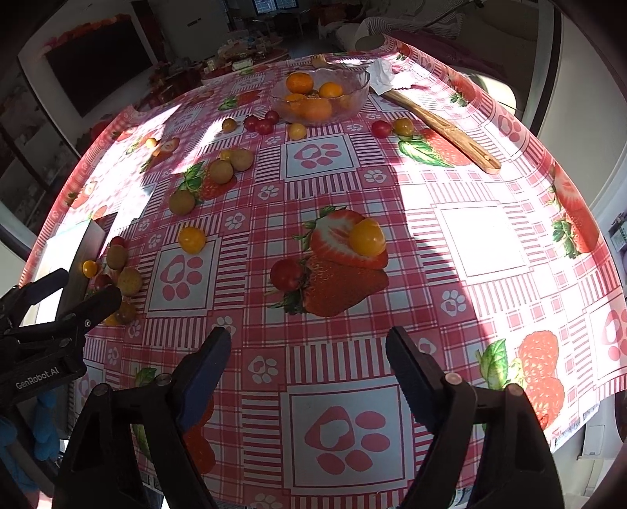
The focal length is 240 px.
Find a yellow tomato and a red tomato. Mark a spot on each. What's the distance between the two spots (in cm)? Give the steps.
Yellow tomato: pixel (366, 236), depth ~ 14.7 cm
Red tomato: pixel (285, 274), depth ~ 14.8 cm
Offset in the image plane ~ 5.6 cm
Depth offset = 14.8 - 14.7 = 0.1 cm
Distance = sqrt(offset in the image plane**2 + depth offset**2) = sqrt(5.6**2 + 0.1**2) = 5.6 cm
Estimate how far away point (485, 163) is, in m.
0.17
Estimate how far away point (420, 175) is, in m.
0.19
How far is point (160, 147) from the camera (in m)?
0.32
